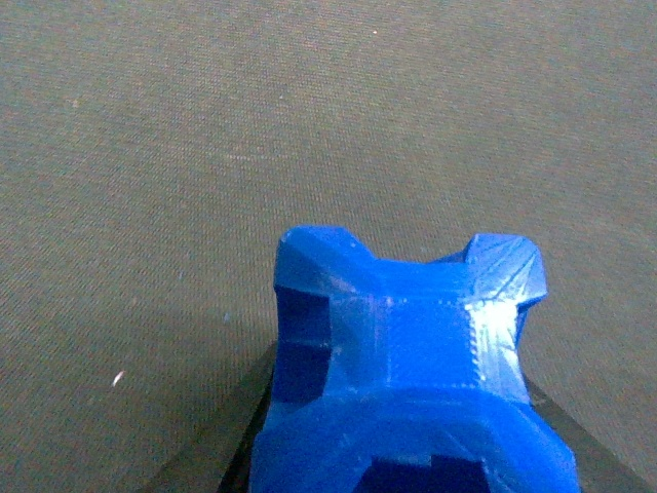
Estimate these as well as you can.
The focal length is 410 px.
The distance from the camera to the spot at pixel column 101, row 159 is 17 cm.
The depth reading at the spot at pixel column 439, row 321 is 6 cm.
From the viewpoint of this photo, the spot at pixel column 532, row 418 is 6 cm away.
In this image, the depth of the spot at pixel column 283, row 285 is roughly 7 cm.
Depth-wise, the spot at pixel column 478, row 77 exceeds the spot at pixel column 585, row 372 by 7 cm.
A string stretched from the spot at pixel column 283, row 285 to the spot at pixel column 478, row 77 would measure 20 cm.
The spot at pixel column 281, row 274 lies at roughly 7 cm from the camera.
